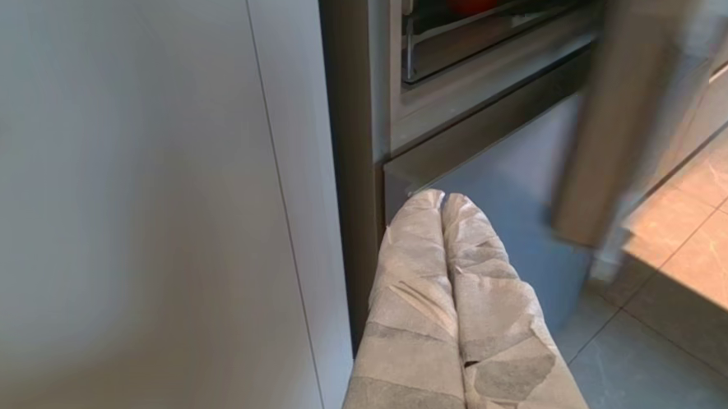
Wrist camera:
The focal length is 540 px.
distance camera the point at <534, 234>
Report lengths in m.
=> The distance from the camera to the point at <534, 234> is 0.83 m.
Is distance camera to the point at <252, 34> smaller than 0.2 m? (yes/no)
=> no
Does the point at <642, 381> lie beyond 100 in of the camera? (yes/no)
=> no
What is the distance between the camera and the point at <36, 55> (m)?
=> The depth of the point at <36, 55> is 0.33 m.
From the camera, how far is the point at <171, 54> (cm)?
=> The distance from the camera to the point at <171, 54> is 39 cm.
